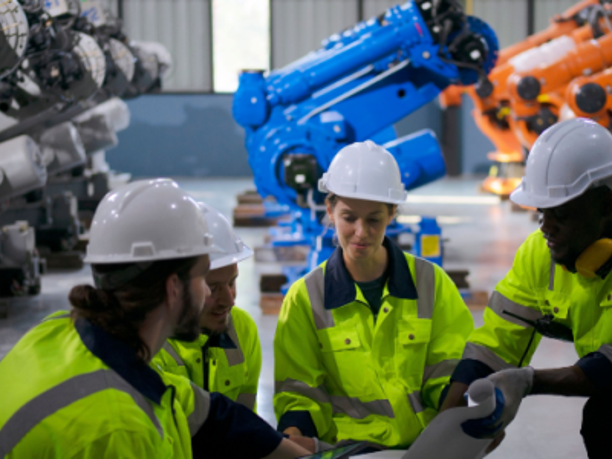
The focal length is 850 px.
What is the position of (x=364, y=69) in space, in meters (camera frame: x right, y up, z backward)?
(0.43, 1.17, -6.21)

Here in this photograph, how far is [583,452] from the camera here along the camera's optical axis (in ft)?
10.8

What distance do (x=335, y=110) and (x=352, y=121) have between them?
0.47 ft

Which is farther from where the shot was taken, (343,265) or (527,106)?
(527,106)

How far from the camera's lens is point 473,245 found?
8141mm

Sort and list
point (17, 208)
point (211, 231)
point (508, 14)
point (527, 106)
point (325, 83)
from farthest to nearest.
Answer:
point (508, 14) → point (527, 106) → point (17, 208) → point (325, 83) → point (211, 231)

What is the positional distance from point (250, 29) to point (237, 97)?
10.5 meters

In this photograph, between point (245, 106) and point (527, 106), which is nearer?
point (245, 106)

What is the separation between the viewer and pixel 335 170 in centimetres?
303

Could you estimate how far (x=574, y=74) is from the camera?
8.13 meters

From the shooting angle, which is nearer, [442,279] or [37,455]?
[37,455]

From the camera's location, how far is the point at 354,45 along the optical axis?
6.06 metres

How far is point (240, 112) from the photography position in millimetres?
6355

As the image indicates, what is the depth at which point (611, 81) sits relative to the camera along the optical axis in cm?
675

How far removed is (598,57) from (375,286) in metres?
6.22

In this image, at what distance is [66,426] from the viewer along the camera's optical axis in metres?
1.42

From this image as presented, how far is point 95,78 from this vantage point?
7.38m

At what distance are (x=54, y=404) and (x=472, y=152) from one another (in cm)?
1514

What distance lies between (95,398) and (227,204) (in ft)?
33.9

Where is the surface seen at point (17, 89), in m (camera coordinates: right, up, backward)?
(-2.19, 1.06, -6.62)

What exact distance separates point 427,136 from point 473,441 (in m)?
4.25

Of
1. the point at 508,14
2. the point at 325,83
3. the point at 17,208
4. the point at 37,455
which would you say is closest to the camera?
the point at 37,455

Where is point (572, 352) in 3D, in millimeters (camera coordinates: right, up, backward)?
(1453, -671, -4554)
